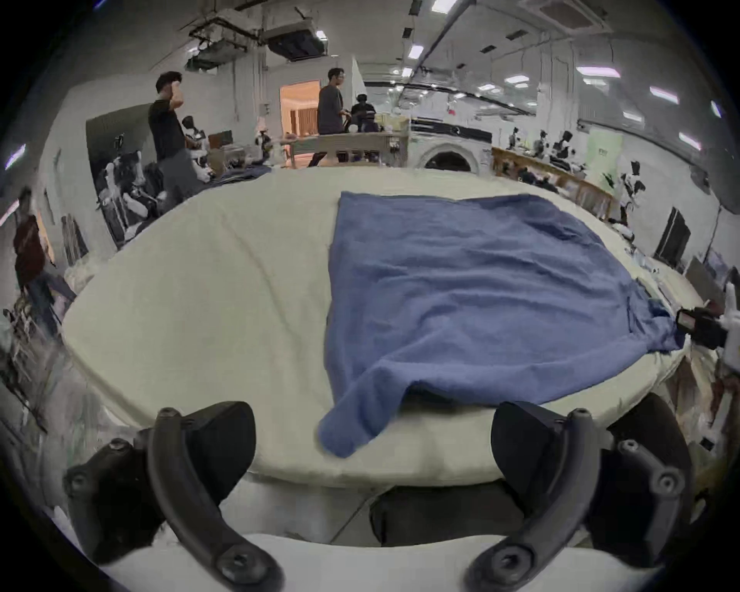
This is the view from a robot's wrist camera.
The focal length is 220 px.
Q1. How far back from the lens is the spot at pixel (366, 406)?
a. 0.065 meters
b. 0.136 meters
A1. b

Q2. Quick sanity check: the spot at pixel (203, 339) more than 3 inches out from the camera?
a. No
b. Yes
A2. b

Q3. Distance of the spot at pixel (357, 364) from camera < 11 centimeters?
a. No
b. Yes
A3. a

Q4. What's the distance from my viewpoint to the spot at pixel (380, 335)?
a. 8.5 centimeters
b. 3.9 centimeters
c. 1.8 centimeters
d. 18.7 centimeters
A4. d

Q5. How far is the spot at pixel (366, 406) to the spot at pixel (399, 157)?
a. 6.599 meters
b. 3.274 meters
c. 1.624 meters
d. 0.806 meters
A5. c

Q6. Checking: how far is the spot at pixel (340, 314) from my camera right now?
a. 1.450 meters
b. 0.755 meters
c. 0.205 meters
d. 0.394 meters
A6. c

